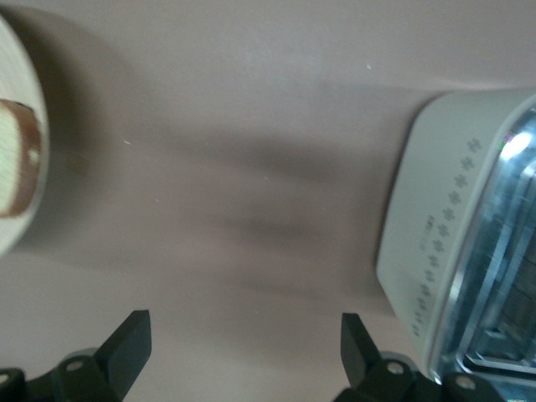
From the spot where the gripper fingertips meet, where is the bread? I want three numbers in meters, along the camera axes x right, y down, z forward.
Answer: (-0.248, -0.134, 0.168)
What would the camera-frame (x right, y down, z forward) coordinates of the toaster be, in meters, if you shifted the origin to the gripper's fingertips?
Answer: (0.142, -0.023, 0.063)
